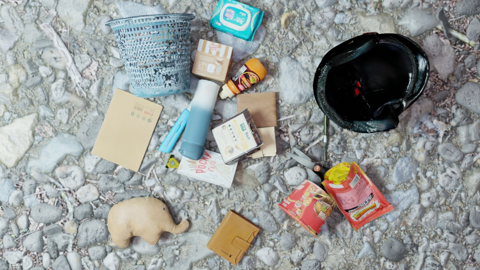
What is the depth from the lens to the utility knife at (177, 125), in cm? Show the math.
Edge pixels: (191, 103), (159, 150)
Actual size across the line of sight ≈ 16.5 cm
Size in the image = √((191 - 159)² + (150 - 103)²) = 57 px
Focal length ≈ 340 px
Depth = focal length × actual size / size in the image = 340 × 16.5 / 57 = 98.4 cm
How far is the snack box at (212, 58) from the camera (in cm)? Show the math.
Edge pixels: (216, 42), (207, 79)
Actual size across the line of sight ≈ 10.5 cm
Size in the image = √((216 - 207)² + (79 - 42)²) = 38 px
Depth = focal length × actual size / size in the image = 340 × 10.5 / 38 = 93.9 cm
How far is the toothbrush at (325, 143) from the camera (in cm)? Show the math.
Edge pixels: (325, 114), (325, 166)
Actual size across the line of sight ≈ 15.1 cm
Size in the image = 166 - 114 = 52 px
Depth = focal length × actual size / size in the image = 340 × 15.1 / 52 = 98.7 cm
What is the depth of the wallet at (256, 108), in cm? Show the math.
Edge pixels: (237, 109), (276, 109)
Actual size across the line of sight ≈ 11.3 cm
Size in the image = 276 - 237 = 39 px
Depth = focal length × actual size / size in the image = 340 × 11.3 / 39 = 98.5 cm
